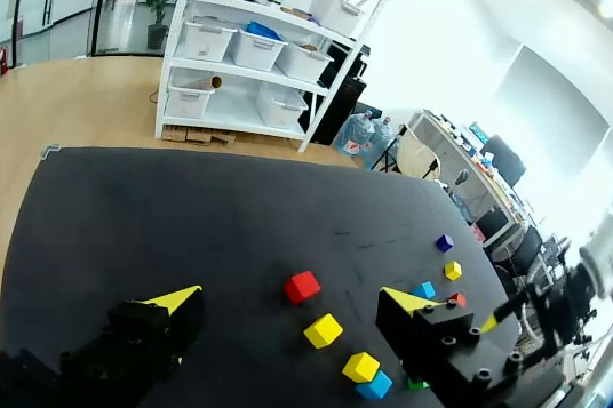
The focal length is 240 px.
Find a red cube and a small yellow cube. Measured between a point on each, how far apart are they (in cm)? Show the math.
Red cube: pixel (303, 286), depth: about 28.1 cm
Small yellow cube: pixel (453, 271), depth: about 44.2 cm
Difference in the image plane: about 36.0 cm
Depth difference = 44.2 - 28.1 = 16.1 cm
Distance = sqrt(difference in the image plane^2 + depth difference^2) = sqrt(36.0^2 + 16.1^2) = 39.4 cm
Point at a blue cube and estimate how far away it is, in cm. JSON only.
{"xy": [374, 391], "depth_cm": 21.2}
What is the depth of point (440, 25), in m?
1.716
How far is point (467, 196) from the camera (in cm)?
245.9
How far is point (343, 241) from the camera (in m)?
0.402
